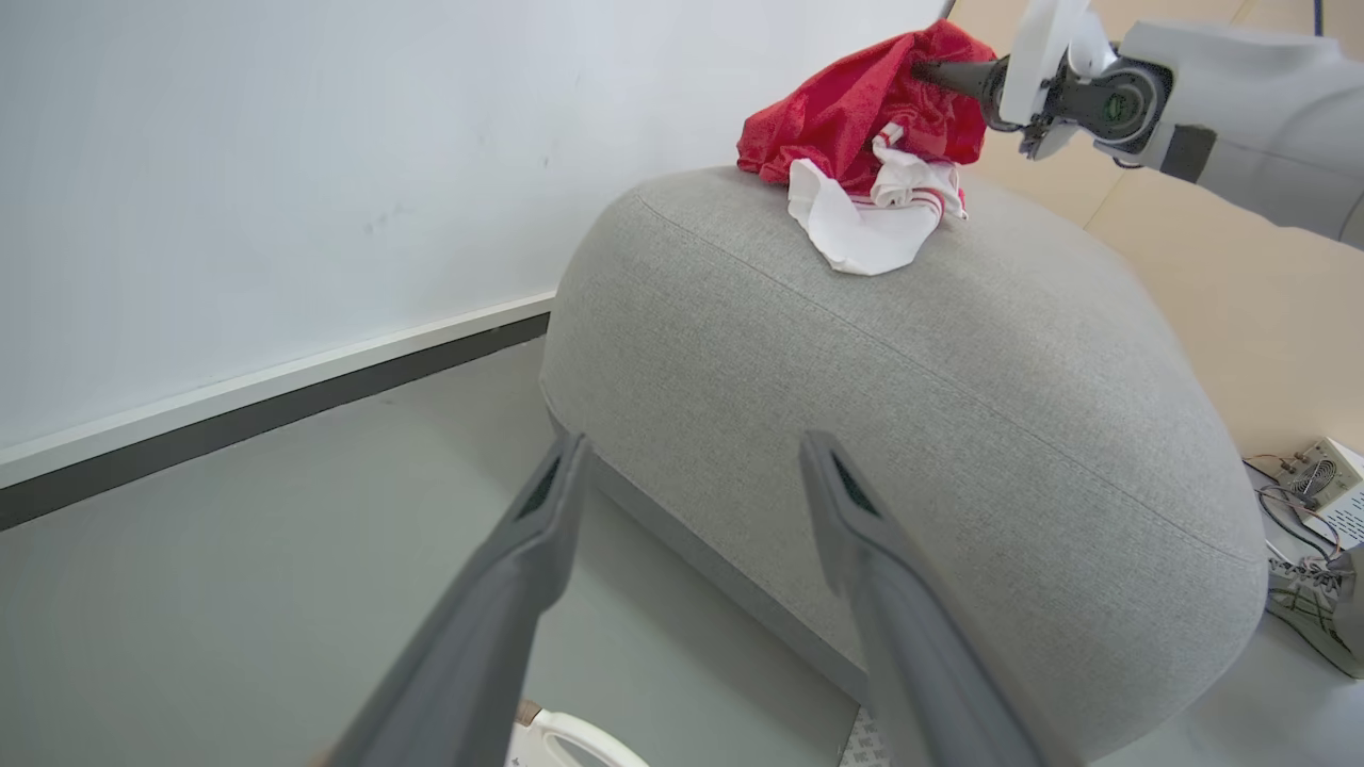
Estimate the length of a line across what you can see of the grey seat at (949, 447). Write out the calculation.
True size ≈ 50.7 cm
Edges: (630, 190), (1224, 669)
Apparent size = √((1224 - 630)² + (669 - 190)²) = 763 px
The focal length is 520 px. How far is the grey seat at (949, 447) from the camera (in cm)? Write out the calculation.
Distance = focal length × true size / apparent size = 520 × 50.7 / 763 = 34.6 cm
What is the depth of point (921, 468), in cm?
32.7
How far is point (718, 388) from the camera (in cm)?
38.2
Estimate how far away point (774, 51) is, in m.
0.839
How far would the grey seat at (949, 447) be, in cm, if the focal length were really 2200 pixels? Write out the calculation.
Distance = focal length × true size / apparent size = 2200 × 50.7 / 763 = 146.2 cm
